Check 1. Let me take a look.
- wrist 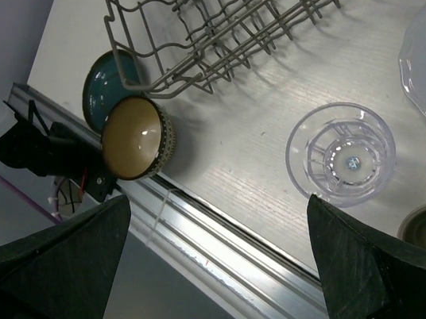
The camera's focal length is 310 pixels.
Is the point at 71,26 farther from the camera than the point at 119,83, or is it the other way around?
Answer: The point at 71,26
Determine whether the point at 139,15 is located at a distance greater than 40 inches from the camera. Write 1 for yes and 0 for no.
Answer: 0
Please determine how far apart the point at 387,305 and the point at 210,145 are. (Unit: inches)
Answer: 13.8 inches
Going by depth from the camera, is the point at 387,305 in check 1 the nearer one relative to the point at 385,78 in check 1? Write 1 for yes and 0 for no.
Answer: 1
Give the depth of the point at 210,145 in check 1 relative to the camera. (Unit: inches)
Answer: 16.3 inches
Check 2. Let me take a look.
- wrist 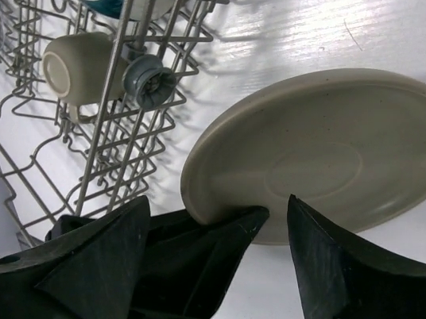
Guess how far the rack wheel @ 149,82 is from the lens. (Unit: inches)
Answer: 7.3 inches
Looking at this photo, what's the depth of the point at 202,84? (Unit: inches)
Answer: 10.4 inches
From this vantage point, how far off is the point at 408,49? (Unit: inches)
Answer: 6.5 inches
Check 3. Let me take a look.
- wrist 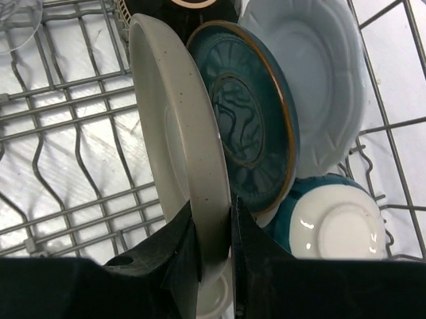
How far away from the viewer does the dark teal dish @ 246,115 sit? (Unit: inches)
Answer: 8.6 inches
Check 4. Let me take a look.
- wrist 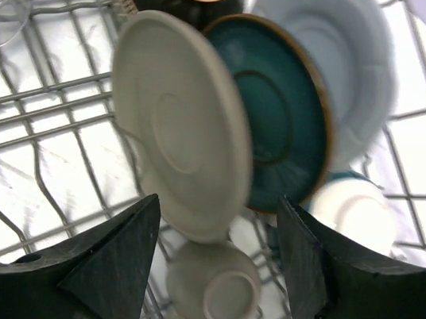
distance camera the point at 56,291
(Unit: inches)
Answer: 2.5 inches
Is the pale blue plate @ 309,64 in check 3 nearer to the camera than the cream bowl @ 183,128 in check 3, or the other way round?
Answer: The cream bowl
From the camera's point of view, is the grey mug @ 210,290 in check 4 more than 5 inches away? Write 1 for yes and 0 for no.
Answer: 1
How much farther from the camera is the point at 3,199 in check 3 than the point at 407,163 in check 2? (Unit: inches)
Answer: 3.3 inches
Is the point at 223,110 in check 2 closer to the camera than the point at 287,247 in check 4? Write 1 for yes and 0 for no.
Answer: 0
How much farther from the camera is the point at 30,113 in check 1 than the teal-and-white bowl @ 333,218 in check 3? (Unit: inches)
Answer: 11.8 inches
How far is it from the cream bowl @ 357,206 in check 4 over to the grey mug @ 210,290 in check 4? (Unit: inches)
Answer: 5.2 inches
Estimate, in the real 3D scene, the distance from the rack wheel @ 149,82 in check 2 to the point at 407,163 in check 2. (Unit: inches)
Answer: 6.0 inches
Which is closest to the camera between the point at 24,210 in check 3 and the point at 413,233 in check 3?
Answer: The point at 24,210 in check 3
